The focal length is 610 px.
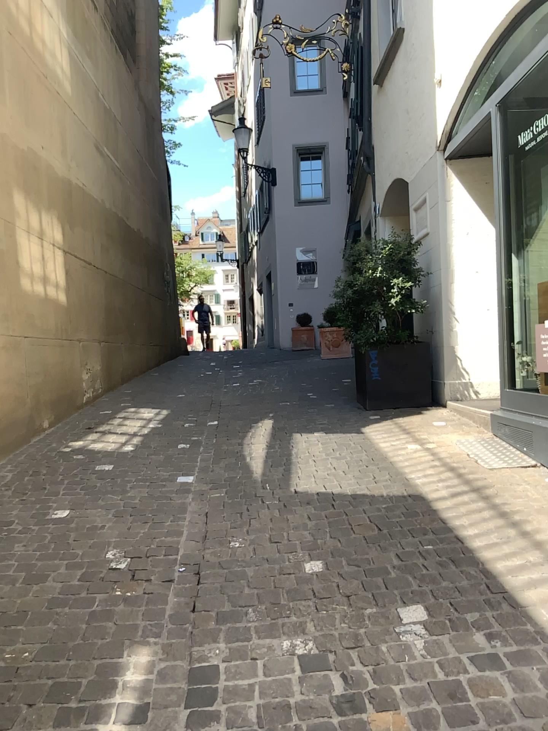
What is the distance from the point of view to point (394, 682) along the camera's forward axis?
73.8 inches

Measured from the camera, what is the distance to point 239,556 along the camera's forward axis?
9.17 ft

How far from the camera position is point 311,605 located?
2342 millimetres

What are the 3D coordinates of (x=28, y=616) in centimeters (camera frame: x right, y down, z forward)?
(-93, 96, 231)

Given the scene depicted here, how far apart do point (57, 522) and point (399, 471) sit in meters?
2.01

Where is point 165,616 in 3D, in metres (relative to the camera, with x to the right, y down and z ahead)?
(-0.42, 0.96, 2.32)

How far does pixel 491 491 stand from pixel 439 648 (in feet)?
4.96

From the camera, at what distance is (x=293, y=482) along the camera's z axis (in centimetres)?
373

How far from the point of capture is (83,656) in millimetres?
2082

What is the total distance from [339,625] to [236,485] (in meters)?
1.65

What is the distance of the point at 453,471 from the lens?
3.73m

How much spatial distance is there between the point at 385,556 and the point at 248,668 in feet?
2.97

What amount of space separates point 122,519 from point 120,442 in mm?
1692

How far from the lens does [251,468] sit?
4.10m

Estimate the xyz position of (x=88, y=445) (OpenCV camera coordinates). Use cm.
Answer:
(-146, 64, 478)

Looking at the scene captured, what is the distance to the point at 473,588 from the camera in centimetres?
236

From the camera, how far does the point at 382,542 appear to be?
2818mm
